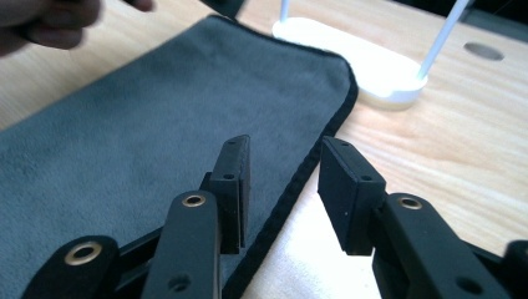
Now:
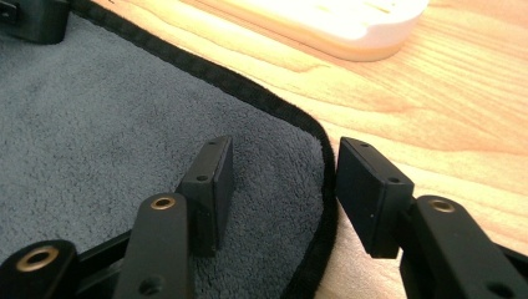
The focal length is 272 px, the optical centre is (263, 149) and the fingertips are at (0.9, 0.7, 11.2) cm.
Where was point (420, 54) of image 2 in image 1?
[422, 111]
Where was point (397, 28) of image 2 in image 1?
[409, 93]
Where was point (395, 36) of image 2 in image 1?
[407, 98]
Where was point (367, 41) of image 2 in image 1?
[391, 99]
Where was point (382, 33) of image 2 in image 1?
[400, 95]
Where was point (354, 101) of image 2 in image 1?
[382, 129]
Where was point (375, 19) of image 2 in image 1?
[397, 87]
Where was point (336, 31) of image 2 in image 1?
[374, 91]
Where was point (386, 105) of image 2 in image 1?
[400, 133]
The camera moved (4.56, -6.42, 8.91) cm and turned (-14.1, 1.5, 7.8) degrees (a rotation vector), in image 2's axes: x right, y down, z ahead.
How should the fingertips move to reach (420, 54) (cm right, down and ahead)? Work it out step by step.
Match in image 1: (422, 111)
Lens distortion: small
With the camera's turn undone = (422, 111) rotated by (14.1, -1.5, -7.8) degrees = (413, 17)
Parallax in y = 17 - 54 = -37 px
Pixels from centre = 17 - 149 = -132 px
Depth = (focal length * move down - pixels from centre * move ahead) / parallax = (272 * (-6.42) - (-132) * 8.91) / (-37) = (-1746.24 - (-1176.12)) / (-37) = -570.12 / (-37) = 15.4 cm
Right of the camera = (x - centre x) * depth / focal length = (420 - 263) * 15.4 / 272 = 8.9 cm
Down from the camera = (y - centre y) * depth / focal length = (54 - 149) * 15.4 / 272 = -5.4 cm
From the fingertips = (right, down, depth) - fingertips = (8.9, -5.4, 15.4) - (0.9, 0.7, 11.2) = (8.0, -6.1, 4.2) cm
Would the fingertips close on that exact spot? no
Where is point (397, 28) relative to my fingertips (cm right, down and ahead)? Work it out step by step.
Match in image 1: (409, 93)
Lens distortion: small
With the camera's turn undone = (409, 93) rotated by (14.1, -1.5, -7.8) degrees = (399, -2)
Parallax in y = -2 - 28 = -30 px
Pixels from centre = -2 - 149 = -151 px
Depth = (focal length * move down - pixels from centre * move ahead) / parallax = (272 * (-6.42) - (-151) * 8.91) / (-30) = (-1746.24 - (-1345.41)) / (-30) = -400.83 / (-30) = 13.4 cm
Right of the camera = (x - centre x) * depth / focal length = (397 - 263) * 13.4 / 272 = 6.6 cm
Down from the camera = (y - centre y) * depth / focal length = (28 - 149) * 13.4 / 272 = -6.0 cm
From the fingertips = (right, down, depth) - fingertips = (6.6, -6.0, 13.4) - (0.9, 0.7, 11.2) = (5.7, -6.7, 2.2) cm
Would the fingertips close on that exact spot? no
